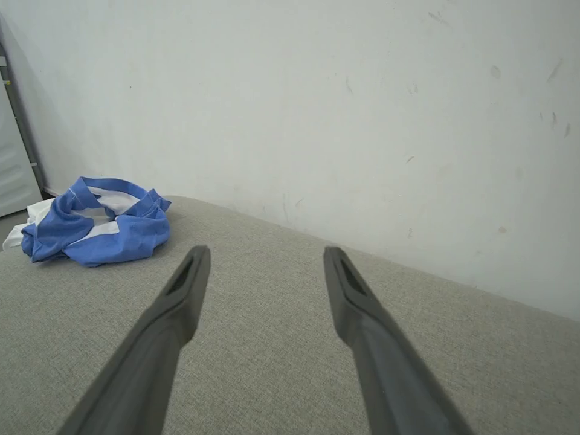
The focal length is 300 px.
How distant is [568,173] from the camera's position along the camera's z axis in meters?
0.378

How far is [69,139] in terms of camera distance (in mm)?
1099

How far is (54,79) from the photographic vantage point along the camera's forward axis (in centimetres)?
98.7

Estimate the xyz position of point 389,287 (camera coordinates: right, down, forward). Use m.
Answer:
(0.117, 0.083, 0.363)

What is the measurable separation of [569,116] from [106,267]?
595mm

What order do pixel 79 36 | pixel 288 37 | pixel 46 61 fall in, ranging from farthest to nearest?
pixel 46 61 > pixel 79 36 > pixel 288 37

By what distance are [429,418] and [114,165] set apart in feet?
3.757

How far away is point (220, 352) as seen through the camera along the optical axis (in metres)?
0.264

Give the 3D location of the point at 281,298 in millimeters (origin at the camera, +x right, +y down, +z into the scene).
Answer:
(-10, 90, 331)

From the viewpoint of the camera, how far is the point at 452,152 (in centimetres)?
44.1

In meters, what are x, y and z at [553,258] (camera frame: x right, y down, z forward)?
(0.358, 0.056, 0.421)

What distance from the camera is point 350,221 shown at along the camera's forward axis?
0.576 metres

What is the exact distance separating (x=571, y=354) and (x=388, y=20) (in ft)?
1.454

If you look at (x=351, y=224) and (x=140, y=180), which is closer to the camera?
(x=351, y=224)

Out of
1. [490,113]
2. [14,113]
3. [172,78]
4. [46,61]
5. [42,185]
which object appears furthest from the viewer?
[42,185]

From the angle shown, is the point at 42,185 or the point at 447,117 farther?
the point at 42,185

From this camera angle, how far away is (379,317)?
75 mm

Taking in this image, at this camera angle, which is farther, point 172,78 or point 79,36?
point 79,36

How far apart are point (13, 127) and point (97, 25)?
815mm

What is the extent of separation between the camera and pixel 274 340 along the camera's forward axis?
0.279m

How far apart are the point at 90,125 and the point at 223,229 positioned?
839 millimetres

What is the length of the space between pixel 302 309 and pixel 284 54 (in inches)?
17.00

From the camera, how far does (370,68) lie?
45.5 centimetres
